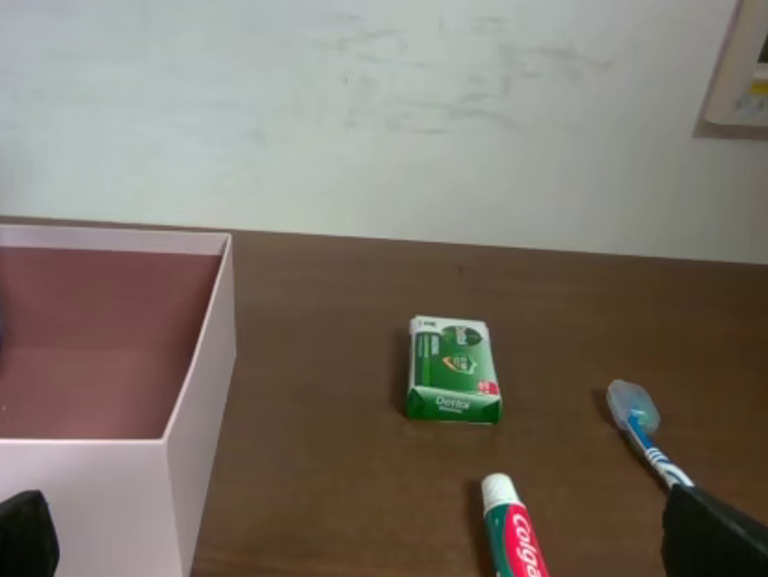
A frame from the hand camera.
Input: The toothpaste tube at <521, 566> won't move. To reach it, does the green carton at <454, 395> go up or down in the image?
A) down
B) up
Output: A
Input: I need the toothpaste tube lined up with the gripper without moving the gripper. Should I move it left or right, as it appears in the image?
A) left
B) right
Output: A
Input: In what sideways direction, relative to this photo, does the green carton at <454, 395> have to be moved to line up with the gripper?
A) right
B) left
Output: B
